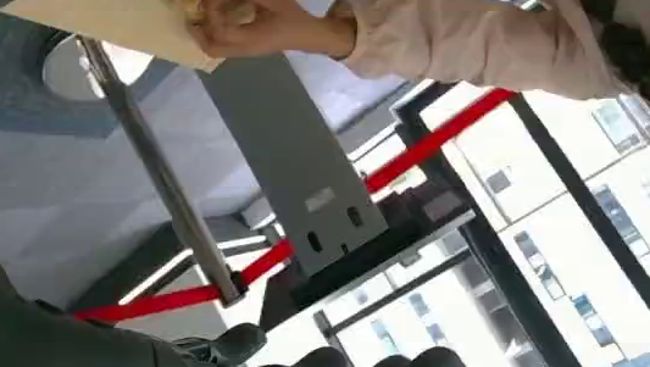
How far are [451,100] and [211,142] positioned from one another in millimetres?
1742

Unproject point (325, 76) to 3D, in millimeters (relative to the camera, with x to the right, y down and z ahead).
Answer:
(-1, -551, 2796)

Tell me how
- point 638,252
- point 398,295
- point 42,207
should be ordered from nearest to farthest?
1. point 42,207
2. point 638,252
3. point 398,295

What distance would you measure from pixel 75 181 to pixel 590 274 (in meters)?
2.874

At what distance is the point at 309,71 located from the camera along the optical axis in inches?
105.21

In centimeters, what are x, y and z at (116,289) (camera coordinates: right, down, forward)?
(-135.5, 69.0, 335.9)

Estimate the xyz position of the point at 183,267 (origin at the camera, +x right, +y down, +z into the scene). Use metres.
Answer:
(-0.882, 0.527, 3.249)

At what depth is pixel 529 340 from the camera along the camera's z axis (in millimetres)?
3137

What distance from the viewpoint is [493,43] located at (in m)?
0.664

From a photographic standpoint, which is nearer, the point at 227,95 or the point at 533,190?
the point at 227,95

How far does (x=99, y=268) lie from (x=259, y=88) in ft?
8.343

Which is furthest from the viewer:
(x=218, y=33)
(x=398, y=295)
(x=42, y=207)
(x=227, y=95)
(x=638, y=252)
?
(x=398, y=295)

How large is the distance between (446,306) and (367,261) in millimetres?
2638

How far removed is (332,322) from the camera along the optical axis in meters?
3.847

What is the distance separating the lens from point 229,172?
319.7cm

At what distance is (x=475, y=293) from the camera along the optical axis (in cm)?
346.7

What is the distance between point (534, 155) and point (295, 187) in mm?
2579

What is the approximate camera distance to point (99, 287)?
133.55 inches

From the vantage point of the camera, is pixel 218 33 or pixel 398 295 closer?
pixel 218 33

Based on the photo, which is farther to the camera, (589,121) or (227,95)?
(589,121)

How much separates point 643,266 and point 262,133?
2.724 metres

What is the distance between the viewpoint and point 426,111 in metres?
3.682

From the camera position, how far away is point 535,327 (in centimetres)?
313.3
